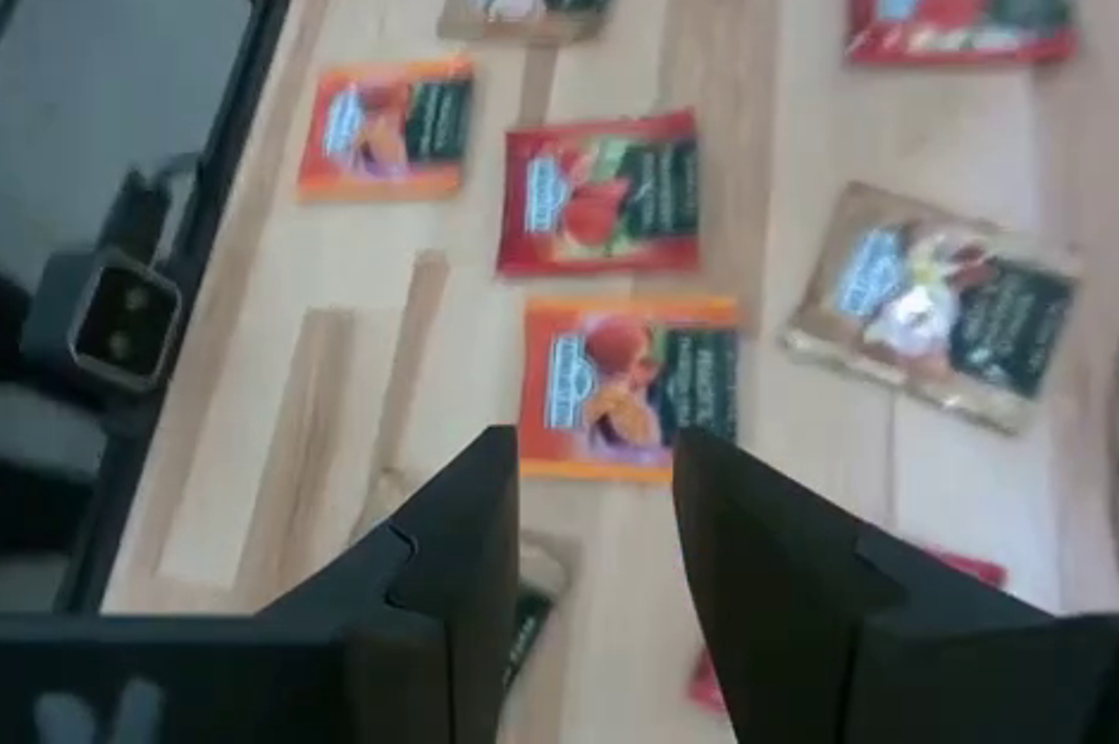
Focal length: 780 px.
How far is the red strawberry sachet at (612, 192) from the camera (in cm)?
30.3
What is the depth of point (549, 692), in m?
0.243
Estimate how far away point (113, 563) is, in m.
0.297
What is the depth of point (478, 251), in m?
0.306
